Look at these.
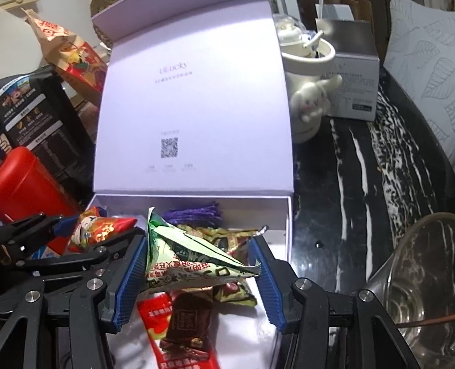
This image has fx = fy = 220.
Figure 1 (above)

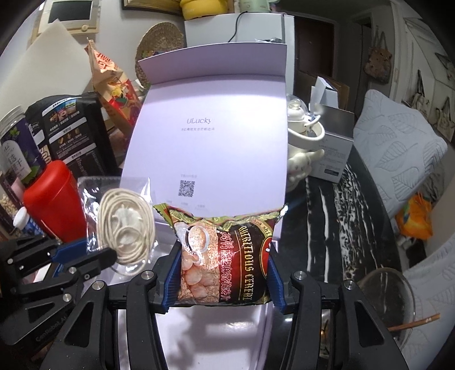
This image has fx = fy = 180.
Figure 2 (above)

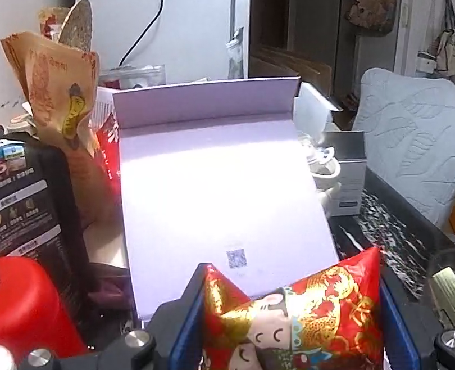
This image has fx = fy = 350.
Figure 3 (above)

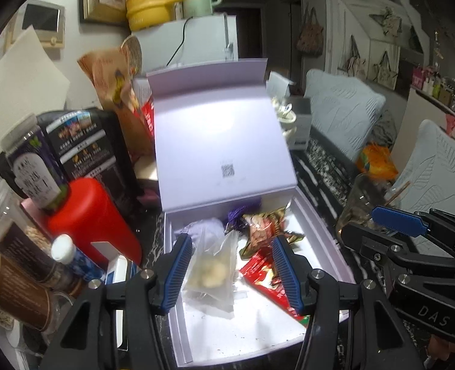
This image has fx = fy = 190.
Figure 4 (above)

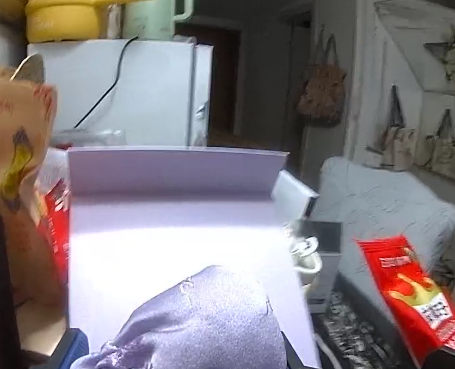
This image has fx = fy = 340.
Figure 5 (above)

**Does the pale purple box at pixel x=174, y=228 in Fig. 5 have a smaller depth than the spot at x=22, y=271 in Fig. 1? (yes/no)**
No

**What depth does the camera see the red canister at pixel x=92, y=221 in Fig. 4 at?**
17.0 cm

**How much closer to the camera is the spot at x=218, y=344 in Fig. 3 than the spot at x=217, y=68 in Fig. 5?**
368.6 cm

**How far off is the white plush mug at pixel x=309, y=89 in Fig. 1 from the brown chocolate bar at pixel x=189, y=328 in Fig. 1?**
24.8 cm

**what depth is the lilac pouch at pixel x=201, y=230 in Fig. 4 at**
24.6 cm

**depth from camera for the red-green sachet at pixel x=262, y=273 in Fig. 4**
23.0 cm

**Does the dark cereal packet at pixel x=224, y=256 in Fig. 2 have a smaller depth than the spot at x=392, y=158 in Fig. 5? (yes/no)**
Yes

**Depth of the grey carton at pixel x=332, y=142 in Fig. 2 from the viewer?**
26.1 cm

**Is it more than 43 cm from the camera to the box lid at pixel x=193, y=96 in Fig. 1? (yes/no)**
No

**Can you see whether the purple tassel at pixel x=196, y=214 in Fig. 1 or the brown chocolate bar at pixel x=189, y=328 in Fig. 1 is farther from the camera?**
The purple tassel

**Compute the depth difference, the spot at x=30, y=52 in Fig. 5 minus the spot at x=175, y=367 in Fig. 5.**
67.2 cm

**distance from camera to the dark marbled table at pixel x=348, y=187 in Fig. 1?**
23.3 cm

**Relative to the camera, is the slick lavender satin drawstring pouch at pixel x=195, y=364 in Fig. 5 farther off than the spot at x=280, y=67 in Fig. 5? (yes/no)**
No

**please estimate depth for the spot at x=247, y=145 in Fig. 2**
19.5 cm

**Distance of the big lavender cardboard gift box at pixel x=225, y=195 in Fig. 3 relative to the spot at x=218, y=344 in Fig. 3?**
29.3 cm

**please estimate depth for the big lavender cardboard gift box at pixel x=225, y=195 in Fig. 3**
38.3 cm

